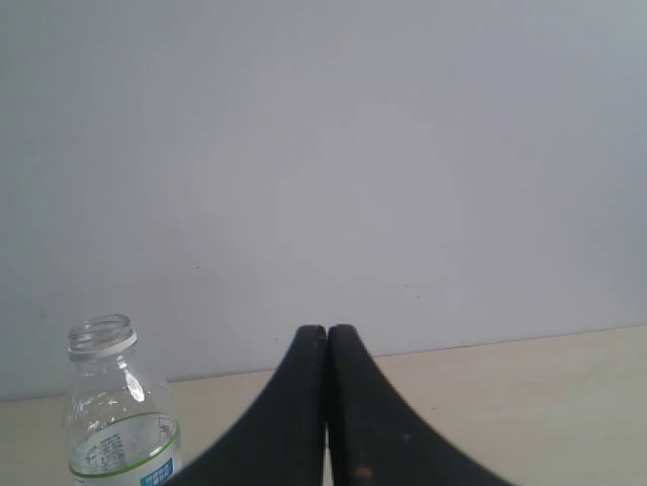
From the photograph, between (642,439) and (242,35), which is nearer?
(642,439)

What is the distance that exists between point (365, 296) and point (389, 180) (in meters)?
0.169

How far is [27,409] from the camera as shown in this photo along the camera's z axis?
0.727 m

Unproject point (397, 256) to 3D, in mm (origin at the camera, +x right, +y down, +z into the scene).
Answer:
(105, 45, 689)

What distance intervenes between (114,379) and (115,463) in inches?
1.95

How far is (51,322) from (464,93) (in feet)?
2.141

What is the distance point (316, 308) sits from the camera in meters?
0.714

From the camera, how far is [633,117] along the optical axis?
2.073 feet

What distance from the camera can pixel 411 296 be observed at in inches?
27.77

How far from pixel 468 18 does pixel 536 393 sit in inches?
17.62

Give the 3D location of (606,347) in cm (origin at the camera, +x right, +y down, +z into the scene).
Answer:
(37.8, 16.4, 67.1)

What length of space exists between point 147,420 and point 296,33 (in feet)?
1.495

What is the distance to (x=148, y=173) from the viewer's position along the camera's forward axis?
0.658 meters

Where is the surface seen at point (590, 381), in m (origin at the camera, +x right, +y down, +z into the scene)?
(0.319, 0.186, 0.597)

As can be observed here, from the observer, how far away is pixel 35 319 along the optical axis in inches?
28.55

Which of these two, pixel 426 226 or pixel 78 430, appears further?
pixel 426 226

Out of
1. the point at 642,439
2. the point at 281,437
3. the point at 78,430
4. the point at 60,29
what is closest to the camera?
the point at 281,437

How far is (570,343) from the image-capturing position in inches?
27.27

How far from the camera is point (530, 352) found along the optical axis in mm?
682

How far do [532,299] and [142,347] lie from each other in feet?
1.856

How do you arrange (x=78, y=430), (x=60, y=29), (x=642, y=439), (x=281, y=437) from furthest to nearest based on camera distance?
1. (x=60, y=29)
2. (x=642, y=439)
3. (x=78, y=430)
4. (x=281, y=437)

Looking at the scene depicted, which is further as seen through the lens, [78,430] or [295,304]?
[295,304]

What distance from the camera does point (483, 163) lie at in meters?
0.649
